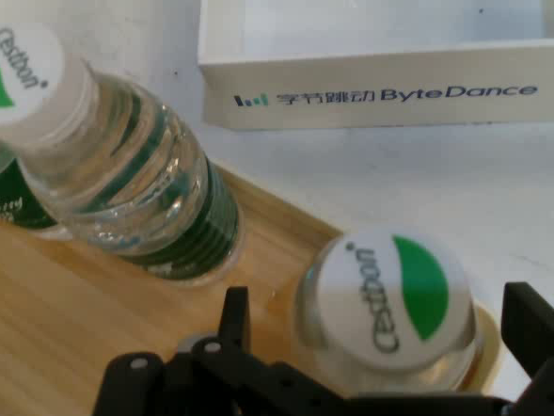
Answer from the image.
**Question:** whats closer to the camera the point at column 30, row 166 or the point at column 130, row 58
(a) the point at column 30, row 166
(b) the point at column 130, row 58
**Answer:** (a) the point at column 30, row 166

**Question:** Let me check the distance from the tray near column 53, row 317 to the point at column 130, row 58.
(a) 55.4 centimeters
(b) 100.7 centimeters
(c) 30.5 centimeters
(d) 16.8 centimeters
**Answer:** (d) 16.8 centimeters

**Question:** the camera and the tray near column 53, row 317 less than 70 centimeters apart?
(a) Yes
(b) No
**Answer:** (a) Yes

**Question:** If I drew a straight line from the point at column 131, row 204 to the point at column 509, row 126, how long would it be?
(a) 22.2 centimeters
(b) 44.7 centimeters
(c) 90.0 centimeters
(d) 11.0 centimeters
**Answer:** (a) 22.2 centimeters

